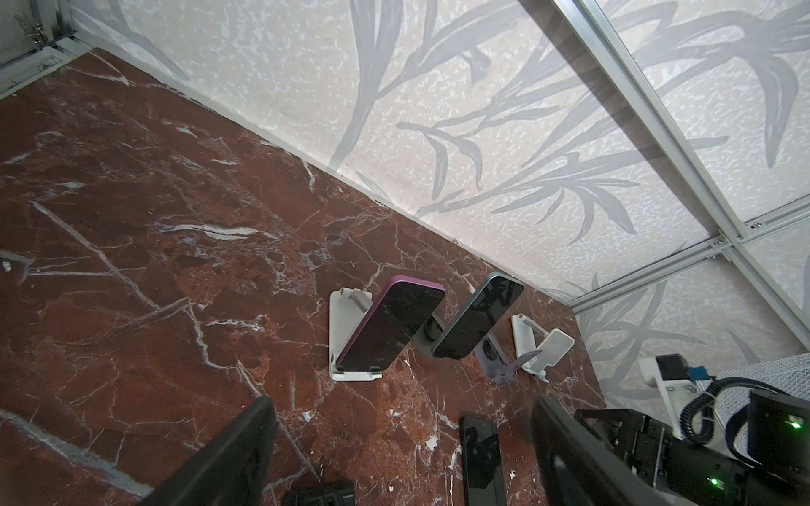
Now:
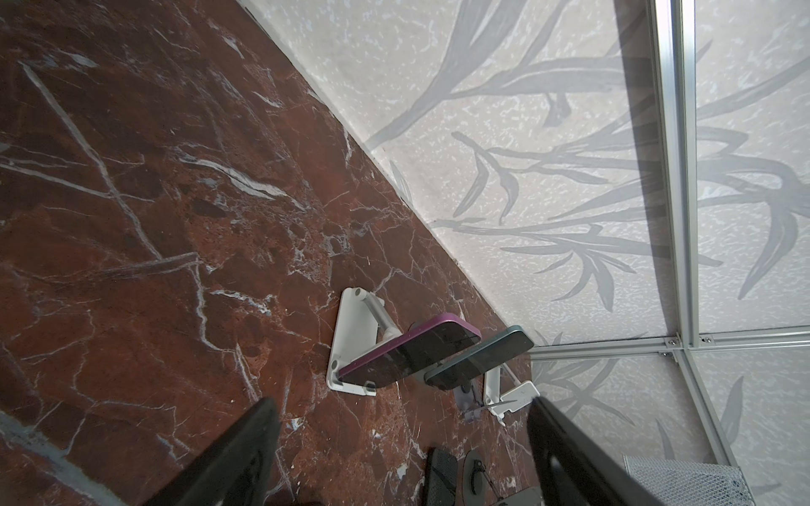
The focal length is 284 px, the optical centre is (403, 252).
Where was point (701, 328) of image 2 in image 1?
[744, 215]
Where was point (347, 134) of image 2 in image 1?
[307, 164]
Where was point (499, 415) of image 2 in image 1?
[539, 373]
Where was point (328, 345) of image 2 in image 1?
[325, 345]
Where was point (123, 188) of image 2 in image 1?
[120, 265]
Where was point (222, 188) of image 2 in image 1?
[200, 242]
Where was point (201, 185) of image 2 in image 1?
[182, 244]
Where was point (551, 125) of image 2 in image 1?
[479, 80]
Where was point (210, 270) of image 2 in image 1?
[202, 307]
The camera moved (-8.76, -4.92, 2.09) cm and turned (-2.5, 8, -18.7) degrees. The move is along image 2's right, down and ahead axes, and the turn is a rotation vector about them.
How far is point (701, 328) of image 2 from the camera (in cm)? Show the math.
In image 1: (744, 215)
Lens distortion: small
Without the rotation = (744, 215) rotated by (2.5, -8, 18.7) degrees = (657, 299)
Parallax in x = 657 − 701 = -44 px
Pixels from centre = 657 − 403 = 254 px
Depth = (focal length × move right − pixels from centre × move ahead) / parallax = (284 × (-8.76) − 254 × 2.09) / (-44) = (-2487.84 − 530.86) / (-44) = -3018.7 / (-44) = 68.6 cm
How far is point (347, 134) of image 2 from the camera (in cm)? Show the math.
In image 1: (307, 164)
Lens distortion: small, but non-square pixels can throw off triangulation
Estimated depth ≈ 43.8 cm
